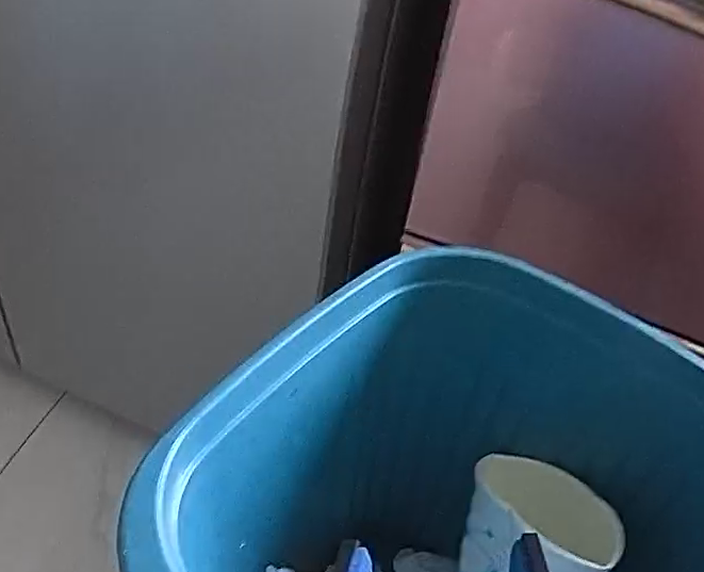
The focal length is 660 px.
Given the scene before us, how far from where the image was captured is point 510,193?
0.61 m

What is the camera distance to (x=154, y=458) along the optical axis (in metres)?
0.17

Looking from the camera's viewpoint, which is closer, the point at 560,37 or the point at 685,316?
the point at 560,37

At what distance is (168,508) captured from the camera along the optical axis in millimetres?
165

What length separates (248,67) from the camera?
52.8 centimetres

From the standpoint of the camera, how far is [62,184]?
2.257 ft

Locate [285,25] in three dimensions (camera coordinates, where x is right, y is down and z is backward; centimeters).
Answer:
(-5.7, -20.9, -49.5)

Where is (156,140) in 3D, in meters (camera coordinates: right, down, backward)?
(-0.189, -0.144, -0.605)

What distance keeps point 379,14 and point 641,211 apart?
29.1 cm

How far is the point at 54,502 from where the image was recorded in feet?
2.77

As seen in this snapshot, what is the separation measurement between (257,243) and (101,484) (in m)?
0.49

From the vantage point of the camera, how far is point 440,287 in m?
0.26

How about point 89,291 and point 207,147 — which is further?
point 89,291

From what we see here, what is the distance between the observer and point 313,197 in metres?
0.58

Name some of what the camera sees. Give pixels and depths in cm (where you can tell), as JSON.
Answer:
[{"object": "blue bin", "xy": [262, 448], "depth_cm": 21.9}, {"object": "paper cup", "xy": [544, 534]}]

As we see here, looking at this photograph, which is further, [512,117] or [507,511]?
[512,117]

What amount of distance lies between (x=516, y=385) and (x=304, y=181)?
1.144 ft

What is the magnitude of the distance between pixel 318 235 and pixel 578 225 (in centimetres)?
24.3
